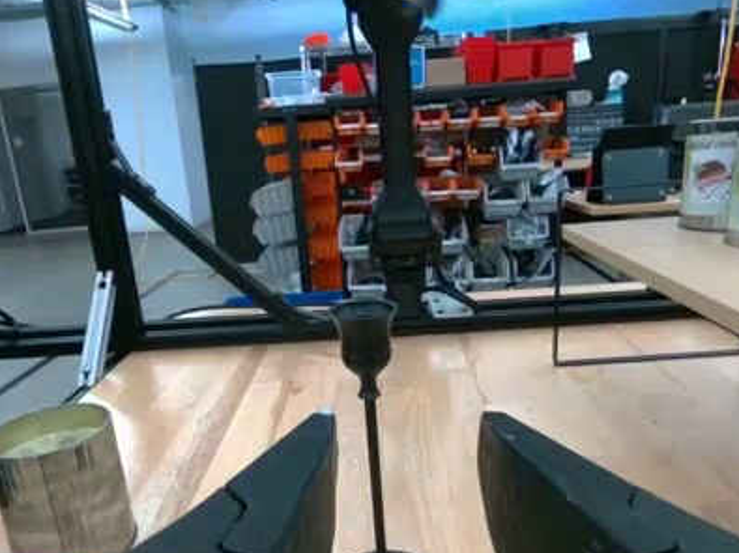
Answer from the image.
Estimate depth: the holder seen at <380, 497>. Answer in centimetres.
30.7 cm
